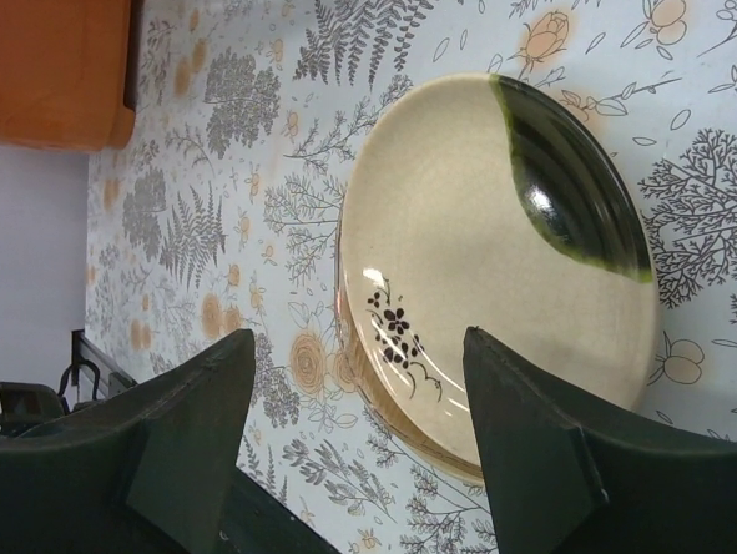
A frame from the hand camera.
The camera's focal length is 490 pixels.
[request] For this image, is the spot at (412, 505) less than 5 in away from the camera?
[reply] No.
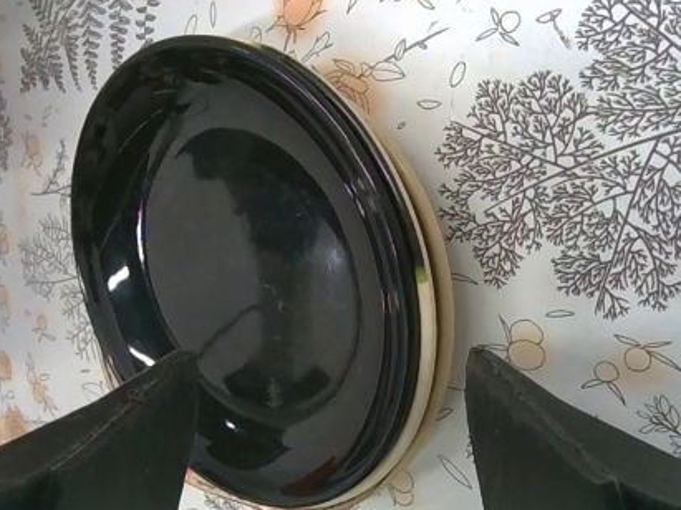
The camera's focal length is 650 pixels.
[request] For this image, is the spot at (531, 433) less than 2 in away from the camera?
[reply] No.
